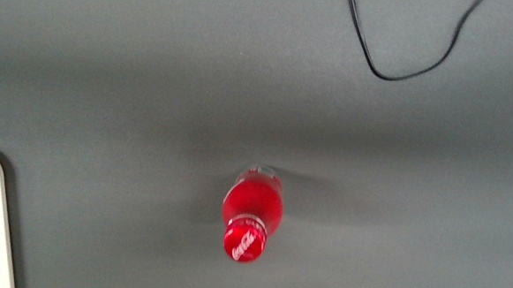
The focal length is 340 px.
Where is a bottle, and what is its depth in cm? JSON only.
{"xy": [252, 209], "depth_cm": 24.9}
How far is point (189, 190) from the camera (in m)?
0.39
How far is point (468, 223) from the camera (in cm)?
38.6
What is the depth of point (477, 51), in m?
0.35
